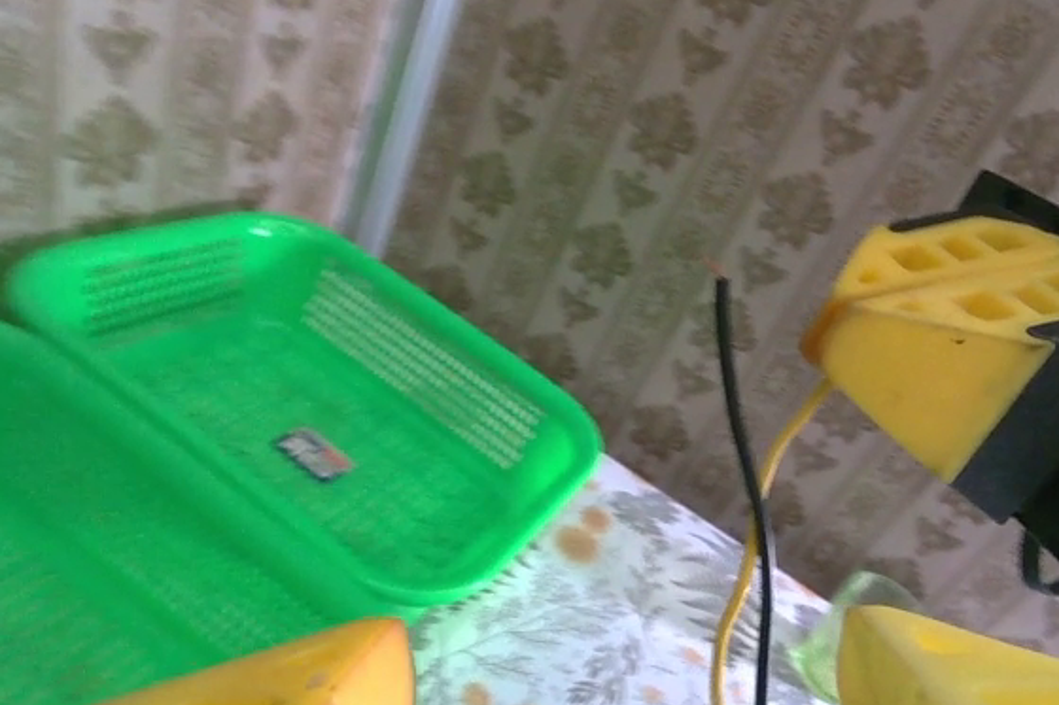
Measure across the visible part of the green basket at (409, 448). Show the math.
Real size: about 37.2 cm
Edges: (88, 240), (525, 543)
Size in pixels = sqrt((525 - 88)^2 + (543 - 240)^2) = 532 px
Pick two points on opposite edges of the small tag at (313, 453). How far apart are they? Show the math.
Real size: about 5.6 cm
Edges: (287, 433), (341, 475)
Size in pixels = sqrt((341 - 287)^2 + (475 - 433)^2) = 68 px
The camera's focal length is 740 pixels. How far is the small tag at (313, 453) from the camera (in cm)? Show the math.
Distance = focal length * real size / size in pixels = 740 * 5.6 / 68 = 60.9 cm
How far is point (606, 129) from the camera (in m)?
0.686
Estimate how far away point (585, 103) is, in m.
0.684
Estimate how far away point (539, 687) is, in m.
0.506
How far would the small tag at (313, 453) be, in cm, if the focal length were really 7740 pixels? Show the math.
Distance = focal length * real size / size in pixels = 7740 * 5.6 / 68 = 637.4 cm
